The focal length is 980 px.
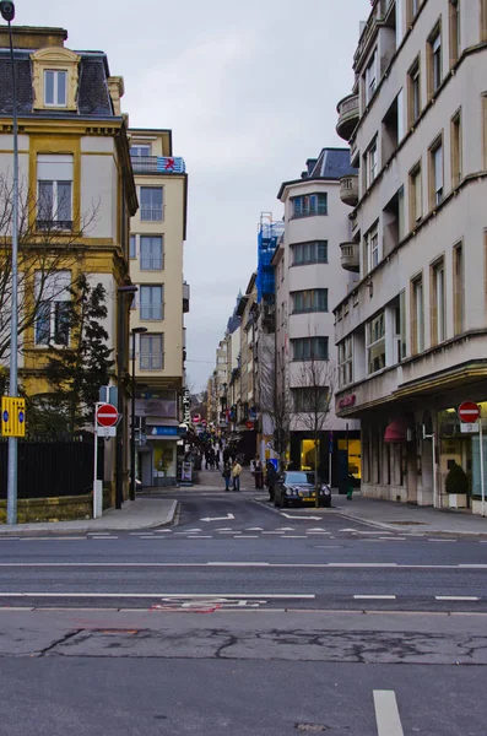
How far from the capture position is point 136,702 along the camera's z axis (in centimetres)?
638

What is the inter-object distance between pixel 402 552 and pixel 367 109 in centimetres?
2941

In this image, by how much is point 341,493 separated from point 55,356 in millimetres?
21185

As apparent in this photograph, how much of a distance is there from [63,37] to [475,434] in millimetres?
24489

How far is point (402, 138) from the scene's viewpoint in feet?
113

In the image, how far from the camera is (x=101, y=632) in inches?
354

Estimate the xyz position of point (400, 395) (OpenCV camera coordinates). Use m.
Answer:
(5.25, 0.92, 32.81)

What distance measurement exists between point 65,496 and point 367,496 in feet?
77.4

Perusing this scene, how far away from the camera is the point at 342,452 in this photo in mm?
60625

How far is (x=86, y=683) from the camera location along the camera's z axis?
692cm

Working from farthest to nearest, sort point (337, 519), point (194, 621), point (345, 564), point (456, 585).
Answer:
point (337, 519) > point (345, 564) > point (456, 585) > point (194, 621)

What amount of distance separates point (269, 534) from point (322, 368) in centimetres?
4132

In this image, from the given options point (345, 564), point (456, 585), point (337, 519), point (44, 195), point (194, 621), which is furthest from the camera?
point (44, 195)

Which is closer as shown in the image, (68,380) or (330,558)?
(330,558)

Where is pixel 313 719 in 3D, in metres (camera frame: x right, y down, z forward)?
(0.43, 2.15, 6.00)

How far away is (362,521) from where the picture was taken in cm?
2675

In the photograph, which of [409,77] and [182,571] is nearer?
[182,571]

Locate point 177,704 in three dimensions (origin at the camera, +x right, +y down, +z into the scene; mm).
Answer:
(-426, 2166, 6316)

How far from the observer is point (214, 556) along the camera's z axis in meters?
15.9

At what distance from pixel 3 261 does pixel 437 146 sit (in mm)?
13521

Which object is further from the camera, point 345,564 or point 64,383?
point 64,383

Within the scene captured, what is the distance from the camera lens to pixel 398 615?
10078mm

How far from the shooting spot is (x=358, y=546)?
1797cm
